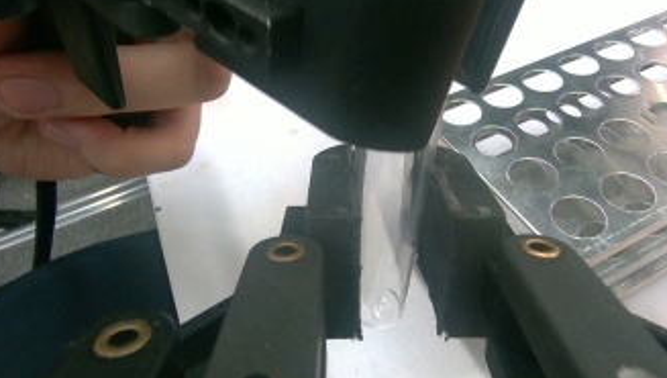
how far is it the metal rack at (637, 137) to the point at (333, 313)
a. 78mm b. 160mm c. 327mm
b. 160mm
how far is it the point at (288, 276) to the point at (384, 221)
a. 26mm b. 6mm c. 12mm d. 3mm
a. 26mm
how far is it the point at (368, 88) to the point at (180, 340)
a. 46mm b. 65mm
a. 46mm
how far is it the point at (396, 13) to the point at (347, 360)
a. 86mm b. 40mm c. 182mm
c. 182mm
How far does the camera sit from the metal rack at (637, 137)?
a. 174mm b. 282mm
a. 174mm
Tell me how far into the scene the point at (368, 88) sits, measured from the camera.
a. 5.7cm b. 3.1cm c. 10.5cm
a. 5.7cm
